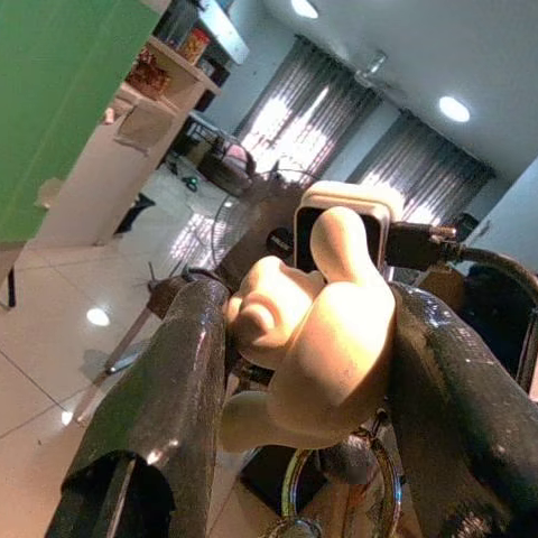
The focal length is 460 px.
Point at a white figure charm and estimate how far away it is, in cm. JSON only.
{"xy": [319, 333], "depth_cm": 8.5}
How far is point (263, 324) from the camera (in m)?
0.09
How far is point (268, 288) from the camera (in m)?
0.09
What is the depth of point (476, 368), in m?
0.07
